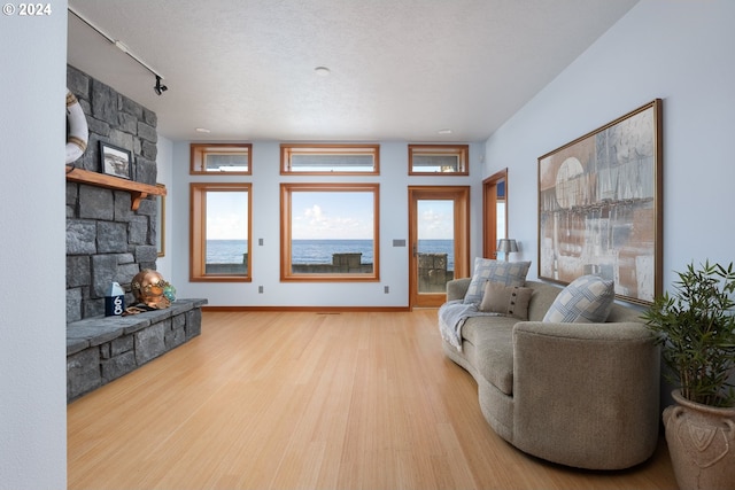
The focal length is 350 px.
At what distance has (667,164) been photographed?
208cm

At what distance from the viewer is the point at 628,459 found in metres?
1.71

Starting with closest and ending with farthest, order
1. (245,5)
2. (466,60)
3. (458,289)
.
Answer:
(245,5), (466,60), (458,289)

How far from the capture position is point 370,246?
6.04m

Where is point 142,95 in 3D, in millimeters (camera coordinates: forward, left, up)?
(3857, 2485, 1652)

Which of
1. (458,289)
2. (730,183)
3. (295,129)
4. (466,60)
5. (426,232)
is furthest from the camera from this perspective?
(426,232)

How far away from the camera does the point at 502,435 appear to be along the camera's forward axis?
1.97 m

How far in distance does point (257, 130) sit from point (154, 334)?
121 inches

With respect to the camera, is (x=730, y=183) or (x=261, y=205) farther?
(x=261, y=205)

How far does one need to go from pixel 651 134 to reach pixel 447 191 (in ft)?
12.0

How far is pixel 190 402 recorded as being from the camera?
2.53 m

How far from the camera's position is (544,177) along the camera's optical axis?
3525mm

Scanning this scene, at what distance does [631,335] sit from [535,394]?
0.54m

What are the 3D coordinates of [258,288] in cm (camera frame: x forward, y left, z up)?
(573, 178, -72)

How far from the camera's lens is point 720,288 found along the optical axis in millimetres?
1777

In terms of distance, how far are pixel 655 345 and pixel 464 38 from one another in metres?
2.41

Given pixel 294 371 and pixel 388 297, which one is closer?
pixel 294 371

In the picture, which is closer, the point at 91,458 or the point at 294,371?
the point at 91,458

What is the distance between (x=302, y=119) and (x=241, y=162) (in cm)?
178

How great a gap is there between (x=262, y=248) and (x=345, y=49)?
3660mm

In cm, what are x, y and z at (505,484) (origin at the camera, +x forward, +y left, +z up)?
(166, -66, -114)

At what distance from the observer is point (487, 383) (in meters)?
2.16

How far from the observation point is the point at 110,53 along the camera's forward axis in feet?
9.73
